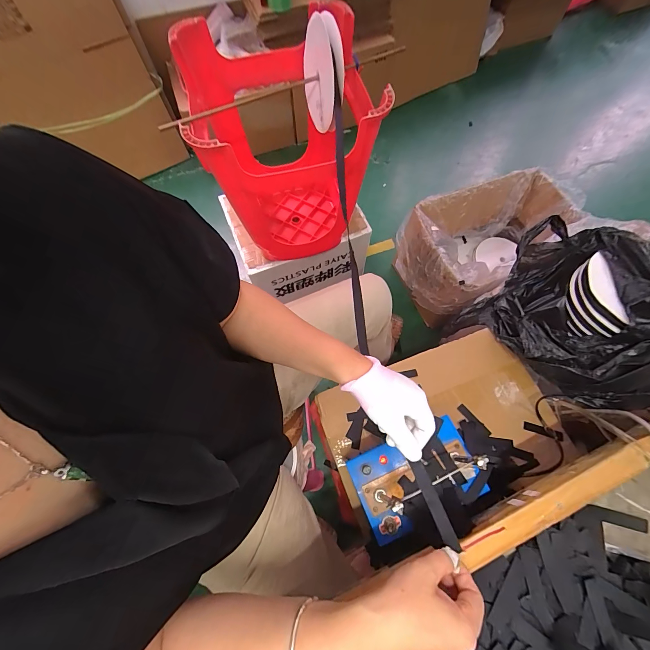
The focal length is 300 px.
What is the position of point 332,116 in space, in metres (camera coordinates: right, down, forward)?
(0.015, -0.436, 0.632)

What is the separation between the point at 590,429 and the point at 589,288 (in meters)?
0.275

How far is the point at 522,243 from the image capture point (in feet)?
2.335

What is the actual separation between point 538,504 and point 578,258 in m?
0.553

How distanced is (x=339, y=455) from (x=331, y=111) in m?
0.683

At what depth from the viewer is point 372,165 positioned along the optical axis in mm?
1510

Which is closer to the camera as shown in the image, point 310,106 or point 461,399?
point 461,399

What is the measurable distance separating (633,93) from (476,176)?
1286 mm

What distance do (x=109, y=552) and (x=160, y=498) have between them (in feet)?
0.120

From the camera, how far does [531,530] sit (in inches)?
13.44

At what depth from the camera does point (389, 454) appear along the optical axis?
451 mm

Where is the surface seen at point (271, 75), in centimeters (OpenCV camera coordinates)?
(-13.2, -60.9, 74.0)

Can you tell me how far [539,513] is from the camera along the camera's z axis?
1.136ft

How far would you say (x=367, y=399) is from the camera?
343mm

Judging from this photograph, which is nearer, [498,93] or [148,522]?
[148,522]

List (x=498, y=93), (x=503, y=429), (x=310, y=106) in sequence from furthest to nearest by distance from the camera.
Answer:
(x=498, y=93)
(x=310, y=106)
(x=503, y=429)

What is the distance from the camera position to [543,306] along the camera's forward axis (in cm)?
65.4

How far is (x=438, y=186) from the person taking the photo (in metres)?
1.505

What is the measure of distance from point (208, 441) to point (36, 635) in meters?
0.125

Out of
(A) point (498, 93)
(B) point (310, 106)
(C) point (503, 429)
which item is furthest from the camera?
(A) point (498, 93)

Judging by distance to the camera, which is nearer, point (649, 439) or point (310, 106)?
point (649, 439)

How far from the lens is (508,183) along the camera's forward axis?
1.020 metres

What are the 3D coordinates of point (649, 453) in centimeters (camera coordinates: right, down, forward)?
(39.1, 15.5, 36.5)
